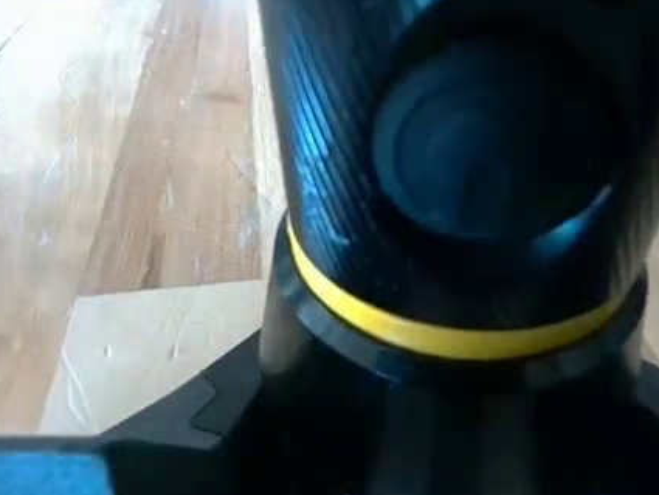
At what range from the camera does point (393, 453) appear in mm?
61

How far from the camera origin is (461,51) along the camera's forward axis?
4.1cm

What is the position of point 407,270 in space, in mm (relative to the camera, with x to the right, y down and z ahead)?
(8, 2, 52)

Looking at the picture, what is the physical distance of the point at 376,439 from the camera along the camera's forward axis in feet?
0.200

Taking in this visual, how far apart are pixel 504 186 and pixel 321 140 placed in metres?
0.018

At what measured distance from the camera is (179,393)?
6.8cm

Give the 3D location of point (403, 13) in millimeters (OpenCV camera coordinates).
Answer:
(6, -19, 41)

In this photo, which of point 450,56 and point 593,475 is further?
point 593,475

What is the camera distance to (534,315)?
0.176ft

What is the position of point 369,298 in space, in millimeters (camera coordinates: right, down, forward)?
(5, 6, 56)

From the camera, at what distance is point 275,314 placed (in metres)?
0.066

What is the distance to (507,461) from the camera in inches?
2.34

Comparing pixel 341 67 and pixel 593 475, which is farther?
pixel 593 475

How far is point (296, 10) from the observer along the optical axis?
4.5 cm

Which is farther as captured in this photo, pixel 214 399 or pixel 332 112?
pixel 214 399

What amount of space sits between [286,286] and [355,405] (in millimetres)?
17

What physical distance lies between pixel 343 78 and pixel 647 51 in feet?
0.084

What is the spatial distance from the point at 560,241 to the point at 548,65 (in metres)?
0.017

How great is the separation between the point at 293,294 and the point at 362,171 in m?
0.020

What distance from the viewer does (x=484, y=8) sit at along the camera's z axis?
3.9 cm

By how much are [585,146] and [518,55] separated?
0.011m
